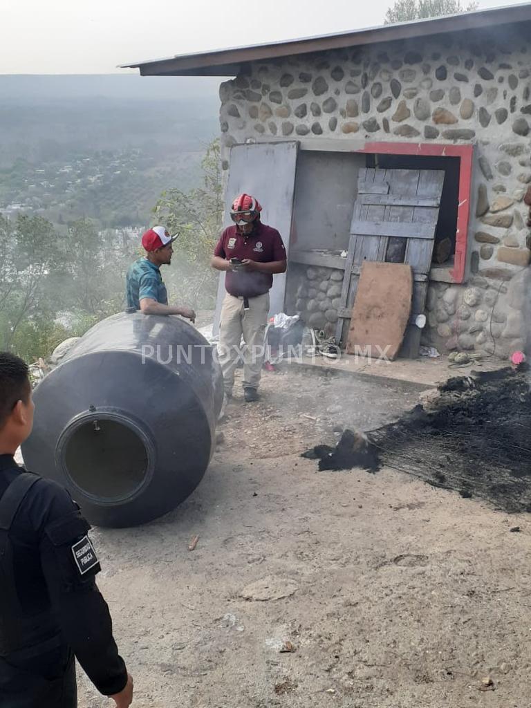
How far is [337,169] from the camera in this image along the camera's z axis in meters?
9.34

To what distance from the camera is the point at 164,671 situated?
3465 millimetres

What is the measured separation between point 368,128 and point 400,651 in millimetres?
6858

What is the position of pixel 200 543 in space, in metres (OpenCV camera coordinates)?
(-0.44, 1.28, 4.64)

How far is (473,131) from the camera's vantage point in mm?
8086

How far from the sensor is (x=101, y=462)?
4699mm

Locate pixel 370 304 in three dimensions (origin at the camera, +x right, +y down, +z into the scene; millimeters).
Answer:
(1363, -639, 8867)

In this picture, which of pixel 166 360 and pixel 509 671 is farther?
pixel 166 360

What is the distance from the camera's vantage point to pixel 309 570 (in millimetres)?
4234

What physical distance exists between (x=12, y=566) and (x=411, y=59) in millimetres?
7892

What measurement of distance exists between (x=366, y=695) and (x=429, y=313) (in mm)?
6169

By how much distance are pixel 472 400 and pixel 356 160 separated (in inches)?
159

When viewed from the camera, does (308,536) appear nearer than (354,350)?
Yes

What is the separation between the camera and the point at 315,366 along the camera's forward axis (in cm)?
838

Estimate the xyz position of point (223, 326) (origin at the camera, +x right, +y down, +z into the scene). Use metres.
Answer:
(-0.45, -0.29, 7.41)

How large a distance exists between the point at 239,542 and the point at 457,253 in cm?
515

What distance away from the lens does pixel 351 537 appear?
15.0 ft

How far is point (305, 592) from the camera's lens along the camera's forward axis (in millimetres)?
4016

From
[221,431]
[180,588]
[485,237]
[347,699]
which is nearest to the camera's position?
[347,699]

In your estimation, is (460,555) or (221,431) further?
(221,431)

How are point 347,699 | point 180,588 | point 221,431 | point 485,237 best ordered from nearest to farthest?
1. point 347,699
2. point 180,588
3. point 221,431
4. point 485,237

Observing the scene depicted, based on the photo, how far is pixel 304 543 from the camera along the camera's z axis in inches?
179

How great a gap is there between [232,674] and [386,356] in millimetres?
5694
